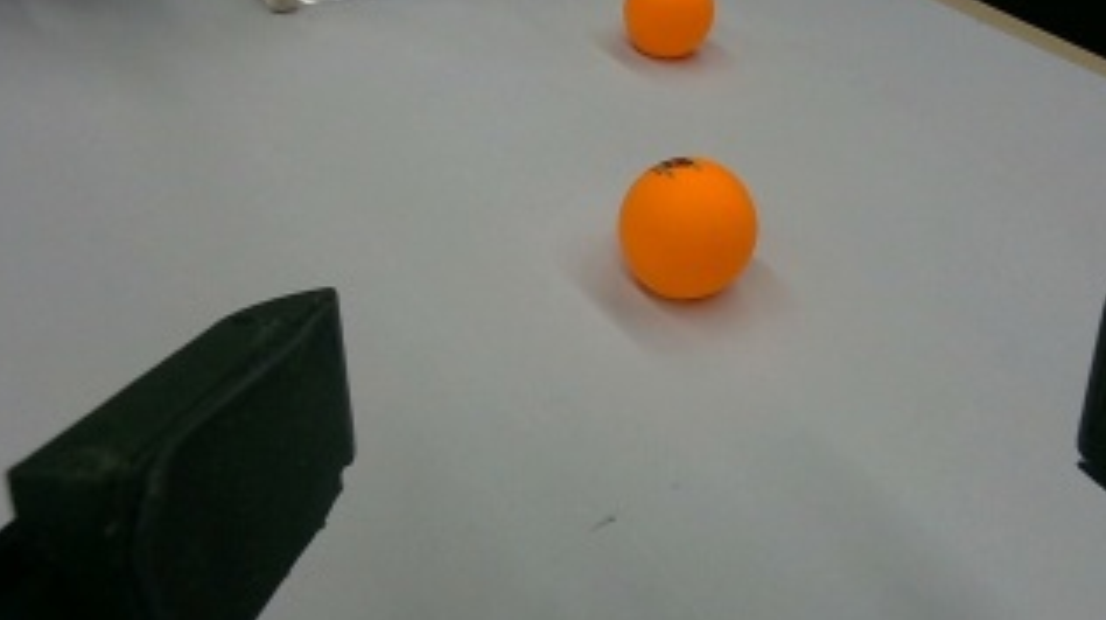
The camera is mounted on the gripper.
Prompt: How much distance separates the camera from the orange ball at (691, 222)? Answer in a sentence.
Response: The orange ball at (691, 222) lies at roughly 20.1 cm from the camera.

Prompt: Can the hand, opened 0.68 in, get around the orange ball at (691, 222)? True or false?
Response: False

